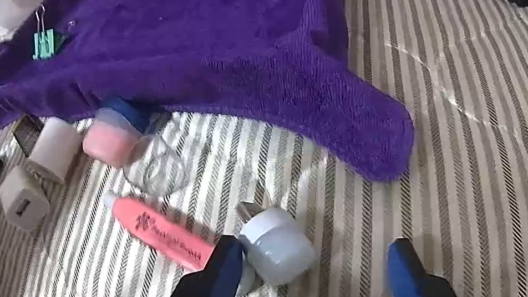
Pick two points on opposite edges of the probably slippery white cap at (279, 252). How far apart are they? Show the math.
Real span: about 2.9 cm
Endpoints: (253, 215), (297, 278)
Span in pixels = sqrt((297 - 253)^2 + (278 - 215)^2) = 77 px
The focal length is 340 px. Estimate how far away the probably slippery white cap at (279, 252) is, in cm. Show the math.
Distance = focal length * real span / span in pixels = 340 * 2.9 / 77 = 12.8 cm
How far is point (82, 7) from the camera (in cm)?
29.0
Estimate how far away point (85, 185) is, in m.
0.17
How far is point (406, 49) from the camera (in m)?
0.19
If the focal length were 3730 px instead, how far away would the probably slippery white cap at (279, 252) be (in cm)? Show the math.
Distance = focal length * real span / span in pixels = 3730 * 2.9 / 77 = 140.5 cm
